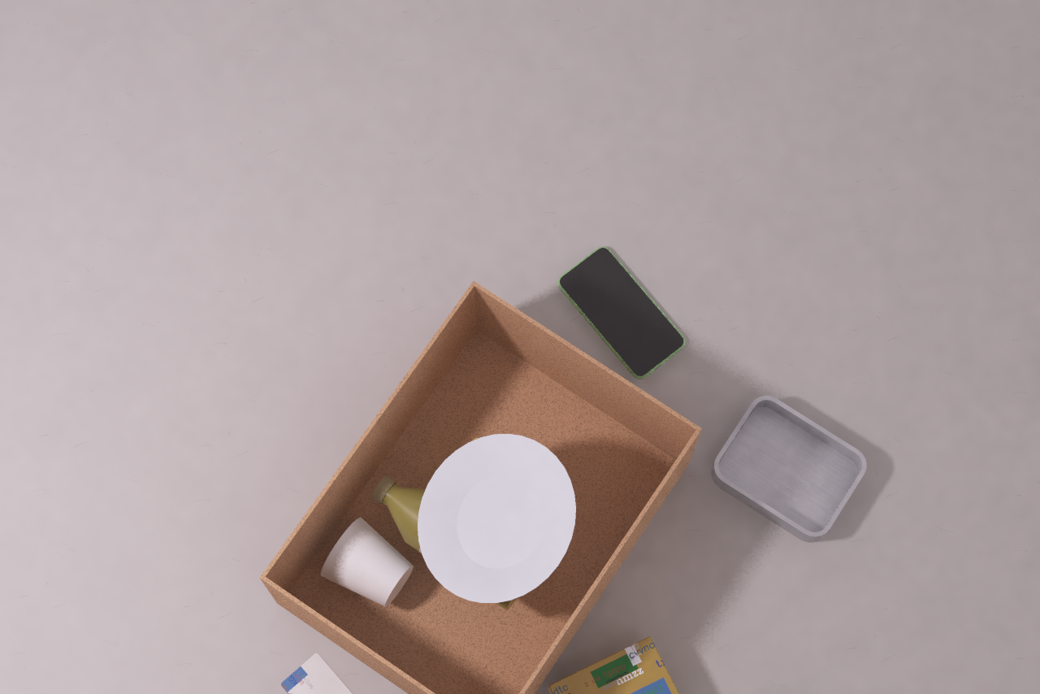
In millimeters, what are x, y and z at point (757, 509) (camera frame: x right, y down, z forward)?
(273, 186, 2313)

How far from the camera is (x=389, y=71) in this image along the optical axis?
97.60 inches

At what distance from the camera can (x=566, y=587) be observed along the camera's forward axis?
2.30m

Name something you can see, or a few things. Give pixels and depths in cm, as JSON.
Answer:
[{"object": "cup", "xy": [367, 564], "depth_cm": 223.0}, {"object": "tray", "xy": [788, 469], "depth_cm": 233.7}]

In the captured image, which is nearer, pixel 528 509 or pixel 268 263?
pixel 528 509

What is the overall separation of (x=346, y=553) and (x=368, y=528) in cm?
4.3

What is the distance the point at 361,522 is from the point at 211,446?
8.57 inches

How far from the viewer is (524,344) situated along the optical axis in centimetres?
230.7

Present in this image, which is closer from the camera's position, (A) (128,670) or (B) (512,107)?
(A) (128,670)

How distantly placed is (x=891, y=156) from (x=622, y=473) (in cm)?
51.8

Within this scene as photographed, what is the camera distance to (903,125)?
8.079 feet

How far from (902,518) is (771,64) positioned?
0.58 meters

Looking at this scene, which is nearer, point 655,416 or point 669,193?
point 655,416

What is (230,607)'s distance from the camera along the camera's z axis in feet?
7.52

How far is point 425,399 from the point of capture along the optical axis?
2349mm

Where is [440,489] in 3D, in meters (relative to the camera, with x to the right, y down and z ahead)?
(-0.087, 0.157, 2.218)

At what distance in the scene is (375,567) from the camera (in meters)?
2.23

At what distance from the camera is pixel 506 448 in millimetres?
2201
